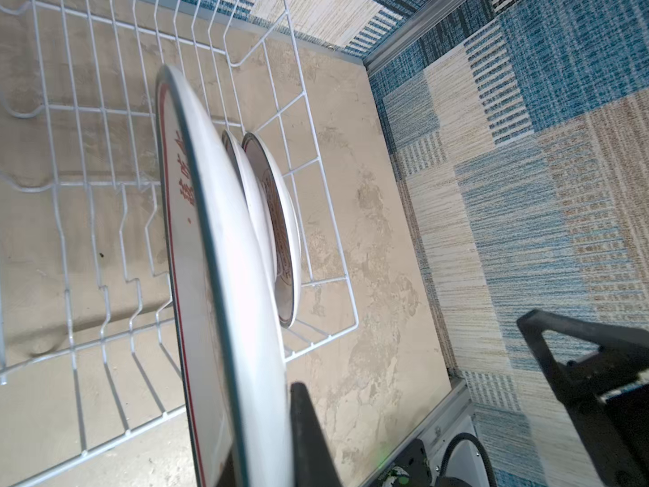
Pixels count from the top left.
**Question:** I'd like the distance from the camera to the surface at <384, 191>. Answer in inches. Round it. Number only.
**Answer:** 26

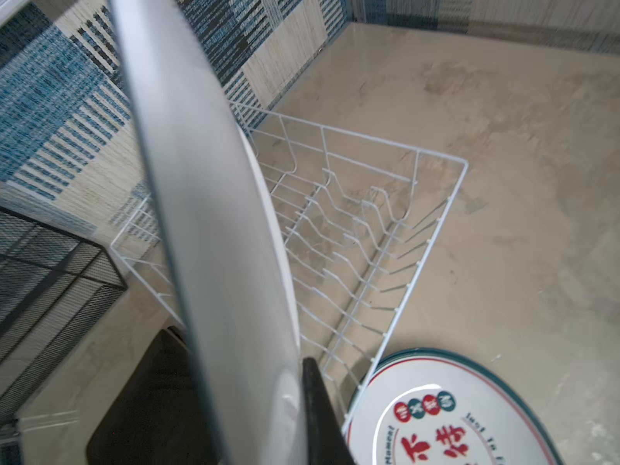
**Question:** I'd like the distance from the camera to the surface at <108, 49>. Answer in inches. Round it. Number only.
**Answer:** 15

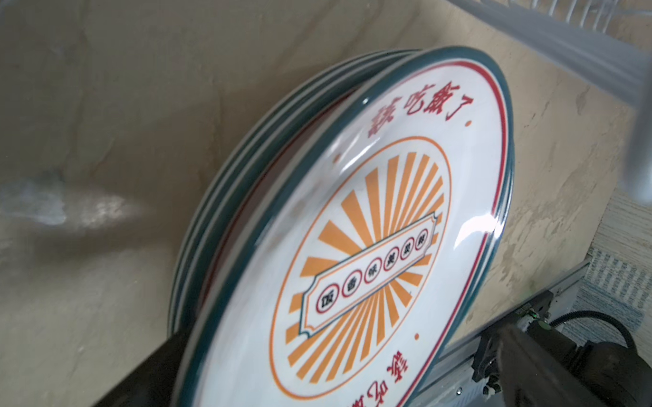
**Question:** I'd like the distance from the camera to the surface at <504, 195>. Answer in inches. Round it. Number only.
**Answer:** 8

